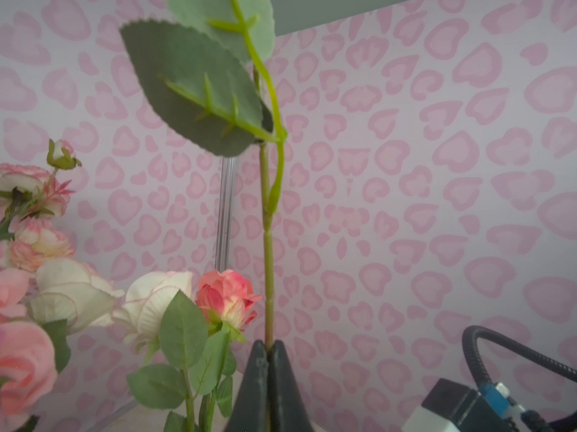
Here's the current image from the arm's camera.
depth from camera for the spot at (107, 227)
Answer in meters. ~0.49 m
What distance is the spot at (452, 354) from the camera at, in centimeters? ~53 cm
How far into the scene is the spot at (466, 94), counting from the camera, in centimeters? ~50 cm
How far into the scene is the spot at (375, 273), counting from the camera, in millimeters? ~591 mm
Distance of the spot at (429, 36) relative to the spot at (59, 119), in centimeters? ~74 cm
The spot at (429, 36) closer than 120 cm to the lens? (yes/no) Yes
